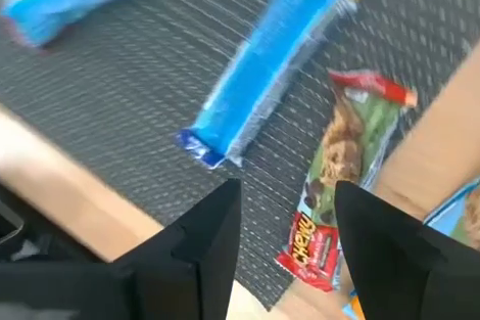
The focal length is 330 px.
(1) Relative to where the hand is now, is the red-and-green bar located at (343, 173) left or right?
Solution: right
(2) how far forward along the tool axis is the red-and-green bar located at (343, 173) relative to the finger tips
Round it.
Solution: 6 centimeters
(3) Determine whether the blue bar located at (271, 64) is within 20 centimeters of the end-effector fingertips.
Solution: yes
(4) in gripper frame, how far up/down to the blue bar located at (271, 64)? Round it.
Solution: up: 3 centimeters
